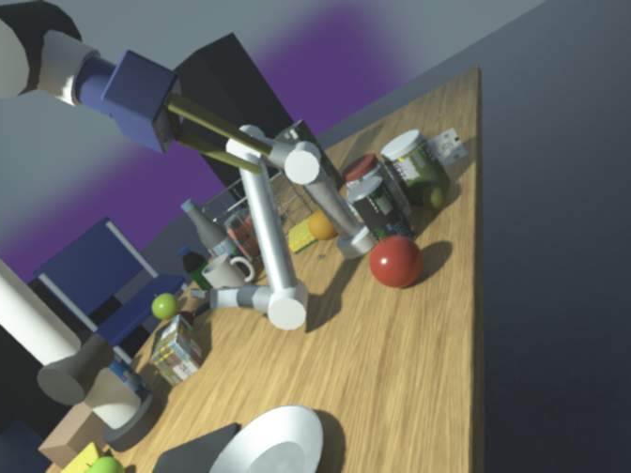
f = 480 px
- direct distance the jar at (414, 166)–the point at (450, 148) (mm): 237
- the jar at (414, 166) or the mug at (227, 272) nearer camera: jar
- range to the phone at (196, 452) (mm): 664
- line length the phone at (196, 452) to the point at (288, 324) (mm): 222
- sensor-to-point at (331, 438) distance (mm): 545
